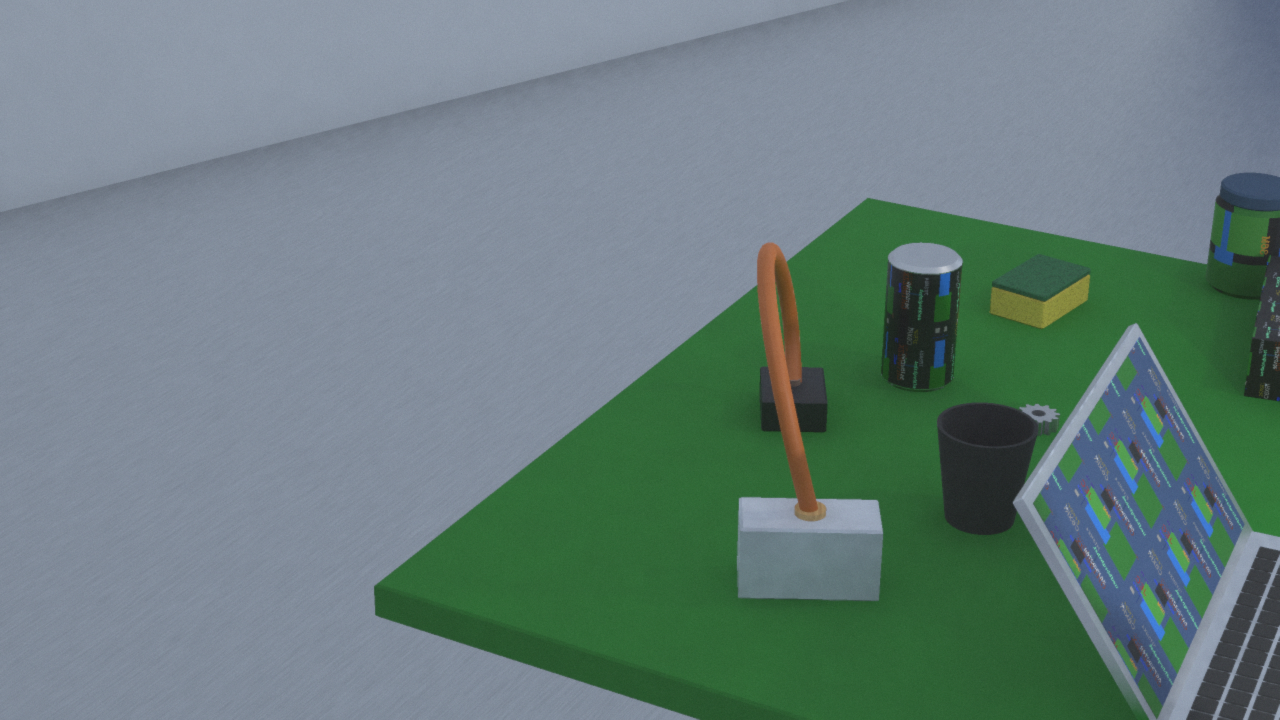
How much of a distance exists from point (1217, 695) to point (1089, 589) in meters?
0.134

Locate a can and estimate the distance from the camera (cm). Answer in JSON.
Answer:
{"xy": [921, 316], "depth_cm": 191.5}

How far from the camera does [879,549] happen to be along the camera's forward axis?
5.271 ft

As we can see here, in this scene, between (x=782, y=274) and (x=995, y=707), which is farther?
(x=782, y=274)

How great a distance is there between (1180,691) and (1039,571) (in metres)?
0.193

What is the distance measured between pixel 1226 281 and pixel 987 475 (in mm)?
578

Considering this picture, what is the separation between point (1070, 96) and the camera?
5.262 meters

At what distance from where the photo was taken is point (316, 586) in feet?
10.419

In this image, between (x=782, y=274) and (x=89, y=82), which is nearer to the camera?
(x=782, y=274)

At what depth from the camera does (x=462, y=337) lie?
13.017 feet

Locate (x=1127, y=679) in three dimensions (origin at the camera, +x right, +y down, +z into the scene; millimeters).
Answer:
(326, 214, 1446)

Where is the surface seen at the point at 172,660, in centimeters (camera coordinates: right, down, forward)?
(-64.8, 41.7, 299.6)

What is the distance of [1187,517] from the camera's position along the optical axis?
161.8cm

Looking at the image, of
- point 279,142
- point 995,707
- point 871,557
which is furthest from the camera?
point 279,142

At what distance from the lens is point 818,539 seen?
1.604 m

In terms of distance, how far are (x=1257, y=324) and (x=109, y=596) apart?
1827mm

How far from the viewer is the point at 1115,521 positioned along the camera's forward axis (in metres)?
1.520

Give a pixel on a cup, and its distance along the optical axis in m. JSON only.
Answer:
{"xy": [983, 464], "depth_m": 1.682}

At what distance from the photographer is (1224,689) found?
1.504m
